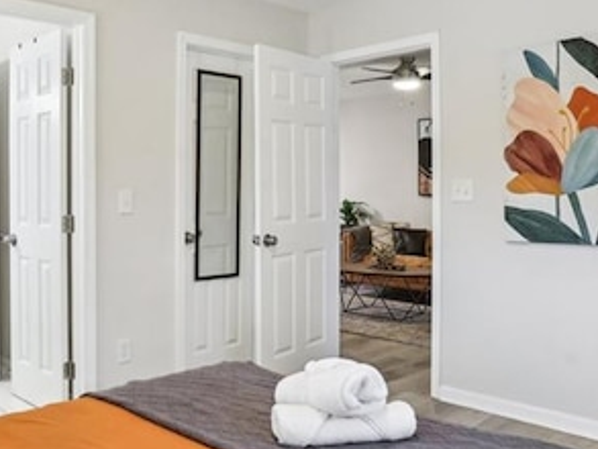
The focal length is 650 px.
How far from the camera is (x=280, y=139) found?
12.8 ft

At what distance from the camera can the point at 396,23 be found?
413 cm

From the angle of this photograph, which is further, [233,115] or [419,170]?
[419,170]

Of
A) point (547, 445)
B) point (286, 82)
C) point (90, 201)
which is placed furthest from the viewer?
point (286, 82)

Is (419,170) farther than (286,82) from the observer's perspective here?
Yes

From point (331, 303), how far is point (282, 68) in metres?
1.59

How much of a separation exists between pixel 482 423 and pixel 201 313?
1.70m

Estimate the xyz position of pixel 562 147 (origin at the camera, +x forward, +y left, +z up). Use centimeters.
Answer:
(346, -133, 40)

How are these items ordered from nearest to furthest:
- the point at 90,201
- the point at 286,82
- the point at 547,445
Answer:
the point at 547,445
the point at 90,201
the point at 286,82

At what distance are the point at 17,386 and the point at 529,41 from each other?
3560mm

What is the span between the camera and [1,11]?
3001mm

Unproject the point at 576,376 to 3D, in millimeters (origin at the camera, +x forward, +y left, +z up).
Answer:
(3531, -1397, -765)

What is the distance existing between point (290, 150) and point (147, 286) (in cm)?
119

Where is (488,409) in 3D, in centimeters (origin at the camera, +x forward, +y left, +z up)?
(384, -104, -103)

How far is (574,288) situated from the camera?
3.51m

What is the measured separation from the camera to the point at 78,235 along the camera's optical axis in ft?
11.1

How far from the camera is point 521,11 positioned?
3611 mm

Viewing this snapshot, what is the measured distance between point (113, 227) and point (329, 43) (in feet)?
6.71

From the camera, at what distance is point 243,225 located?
4327 millimetres

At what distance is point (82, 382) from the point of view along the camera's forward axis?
340 centimetres

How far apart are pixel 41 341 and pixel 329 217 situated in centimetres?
195

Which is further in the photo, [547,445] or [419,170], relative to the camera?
[419,170]

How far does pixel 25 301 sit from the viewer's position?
12.5 feet
